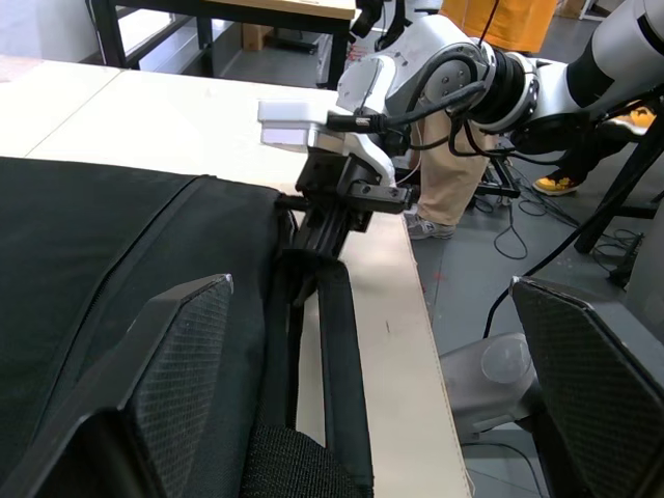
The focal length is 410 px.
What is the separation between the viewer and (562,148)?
36.3cm

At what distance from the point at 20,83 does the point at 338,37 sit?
2.297 ft

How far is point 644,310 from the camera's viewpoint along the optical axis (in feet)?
1.061

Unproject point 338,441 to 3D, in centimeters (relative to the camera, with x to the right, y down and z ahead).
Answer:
(0.3, 8.4, 17.6)

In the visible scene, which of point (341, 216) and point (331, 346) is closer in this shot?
point (331, 346)

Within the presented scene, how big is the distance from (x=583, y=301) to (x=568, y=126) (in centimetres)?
32.2

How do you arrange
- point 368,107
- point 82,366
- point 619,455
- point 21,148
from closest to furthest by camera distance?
point 619,455
point 82,366
point 368,107
point 21,148

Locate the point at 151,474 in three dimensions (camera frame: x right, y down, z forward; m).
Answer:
(-0.028, 0.035, 0.063)

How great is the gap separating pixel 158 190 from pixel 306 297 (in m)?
0.153

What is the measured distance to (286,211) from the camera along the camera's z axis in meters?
0.315

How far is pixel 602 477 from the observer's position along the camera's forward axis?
0.231ft

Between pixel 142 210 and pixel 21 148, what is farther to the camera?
pixel 21 148

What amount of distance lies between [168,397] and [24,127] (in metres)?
0.554

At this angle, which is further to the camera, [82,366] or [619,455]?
[82,366]

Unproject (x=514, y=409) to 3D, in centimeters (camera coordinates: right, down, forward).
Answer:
(19.3, 17.1, 43.0)

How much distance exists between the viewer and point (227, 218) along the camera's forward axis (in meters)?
0.293

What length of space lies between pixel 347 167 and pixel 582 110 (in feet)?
0.696

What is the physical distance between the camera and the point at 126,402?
0.057 meters

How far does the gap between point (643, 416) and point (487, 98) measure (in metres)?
0.308

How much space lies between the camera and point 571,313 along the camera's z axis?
3.07 inches

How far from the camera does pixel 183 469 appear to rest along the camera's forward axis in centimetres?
7.1

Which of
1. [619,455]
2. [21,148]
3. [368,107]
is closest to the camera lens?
[619,455]

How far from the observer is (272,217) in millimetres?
301
